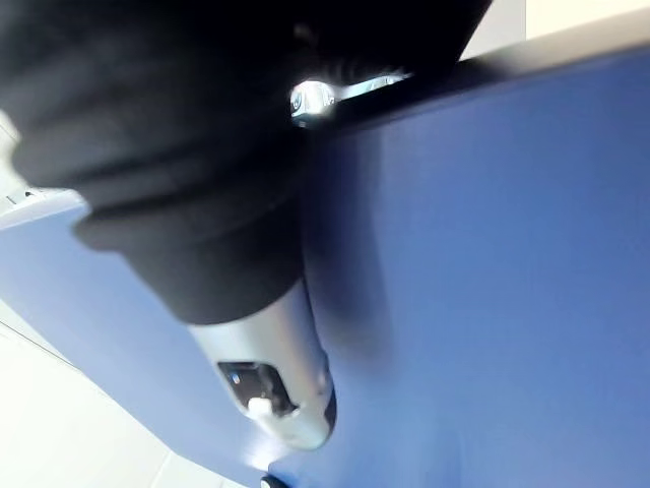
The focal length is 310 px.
Prompt: The spot at <625, 175> and the spot at <117, 304>: which of them is farther from the lens?
Response: The spot at <117, 304>.

Prompt: please estimate depth for the spot at <268, 211>
Response: 6.1 centimetres.

Prompt: Depth-wise, the spot at <382, 389> or the spot at <28, 266>: which comes first?
Response: The spot at <382, 389>.

Prompt: Find the distance between the spot at <623, 302> and the camera.
Response: 6.3 centimetres.

Prompt: how far away is the spot at <268, 211> from the spot at <268, 240>
Response: 0.6 centimetres.

